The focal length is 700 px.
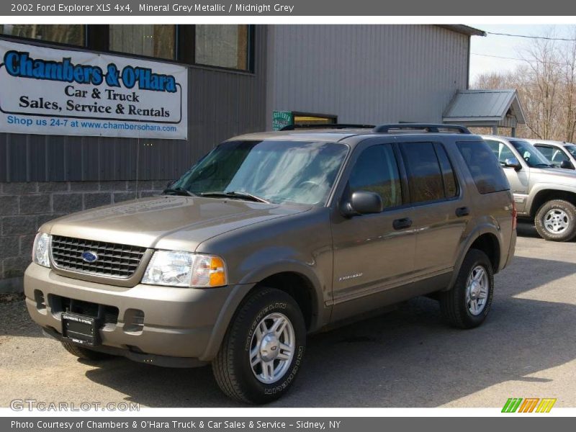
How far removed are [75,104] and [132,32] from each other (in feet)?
5.00

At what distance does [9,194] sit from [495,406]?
227 inches

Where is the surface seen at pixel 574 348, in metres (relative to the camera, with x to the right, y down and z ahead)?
(2.67, 1.23, 6.48)

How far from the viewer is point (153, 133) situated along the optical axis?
9.55 m

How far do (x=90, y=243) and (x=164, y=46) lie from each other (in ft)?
18.7

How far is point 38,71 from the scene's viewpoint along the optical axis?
816 cm

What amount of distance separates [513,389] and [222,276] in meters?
2.47

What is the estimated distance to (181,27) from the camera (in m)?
10.1

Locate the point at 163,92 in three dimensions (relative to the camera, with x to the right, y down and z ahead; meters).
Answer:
(-1.72, -1.71, 9.62)

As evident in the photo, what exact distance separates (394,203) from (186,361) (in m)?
2.46

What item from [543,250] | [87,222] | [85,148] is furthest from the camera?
[543,250]

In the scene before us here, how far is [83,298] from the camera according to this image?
4.64m

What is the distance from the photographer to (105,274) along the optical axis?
4.64 m

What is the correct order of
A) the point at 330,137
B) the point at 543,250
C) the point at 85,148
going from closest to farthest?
the point at 330,137 < the point at 85,148 < the point at 543,250

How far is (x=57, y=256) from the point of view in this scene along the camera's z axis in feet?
16.4

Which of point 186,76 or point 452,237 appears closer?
point 452,237

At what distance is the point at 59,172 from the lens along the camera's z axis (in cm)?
842

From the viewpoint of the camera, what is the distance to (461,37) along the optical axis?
69.8 ft

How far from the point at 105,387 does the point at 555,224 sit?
11360 millimetres

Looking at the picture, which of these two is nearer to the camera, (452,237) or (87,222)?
(87,222)

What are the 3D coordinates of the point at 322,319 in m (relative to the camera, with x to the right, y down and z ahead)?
(0.27, 0.79, 5.29)

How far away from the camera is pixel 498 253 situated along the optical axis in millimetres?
7473

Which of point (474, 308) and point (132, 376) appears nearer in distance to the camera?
point (132, 376)
